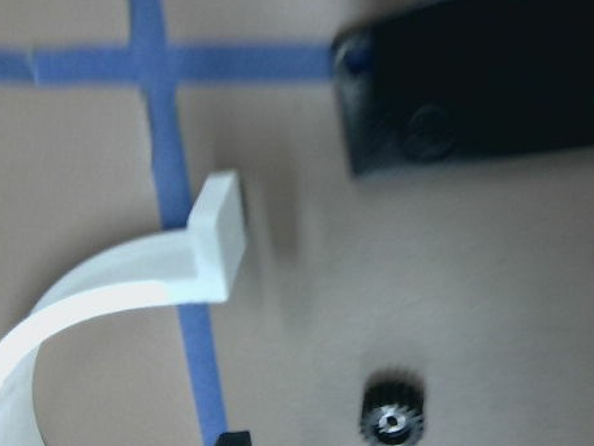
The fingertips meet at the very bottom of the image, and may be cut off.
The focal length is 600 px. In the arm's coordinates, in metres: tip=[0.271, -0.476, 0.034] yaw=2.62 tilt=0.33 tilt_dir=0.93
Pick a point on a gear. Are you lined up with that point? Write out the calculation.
Gear: pixel (392, 402)
Where the gripper would land: (429, 350)
Error right in the picture ≈ -0.012 m
Error up in the picture ≈ -0.016 m
Picture right, in the arm's axes = (cos(yaw), sin(yaw)) = (cos(2.62), sin(2.62)) = (-0.867, 0.498)
Picture up, in the arm's axes = (-sin(yaw), cos(yaw)) = (-0.498, -0.867)
Move = error right × picture right + error up × picture up = -0.012 × (-0.867, 0.498) + (-0.016) × (-0.498, -0.867) = (0.018, 0.008) m
Target = tip + move = (0.271, -0.476) + (0.018, 0.008) = (0.289, -0.468) m
Length of the move = √(0.018² + 0.008²) = 0.01970 m
Lined up (within 0.02 m)? 0.01970 < 0.02, so yes
